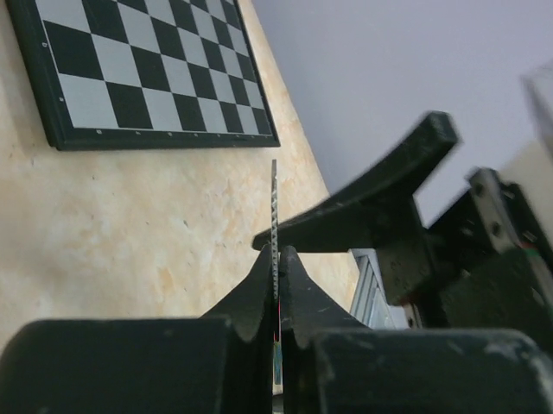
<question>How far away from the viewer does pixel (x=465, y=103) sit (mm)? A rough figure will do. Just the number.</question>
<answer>612</answer>
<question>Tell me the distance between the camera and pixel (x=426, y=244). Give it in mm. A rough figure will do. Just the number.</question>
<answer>190</answer>
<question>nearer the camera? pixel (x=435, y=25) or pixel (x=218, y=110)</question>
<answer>pixel (x=218, y=110)</answer>
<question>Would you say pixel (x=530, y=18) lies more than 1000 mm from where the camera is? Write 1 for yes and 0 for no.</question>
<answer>0</answer>
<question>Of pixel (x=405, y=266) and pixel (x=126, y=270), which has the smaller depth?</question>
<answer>pixel (x=405, y=266)</answer>
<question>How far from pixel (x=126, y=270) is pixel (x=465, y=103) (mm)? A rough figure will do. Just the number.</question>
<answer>584</answer>
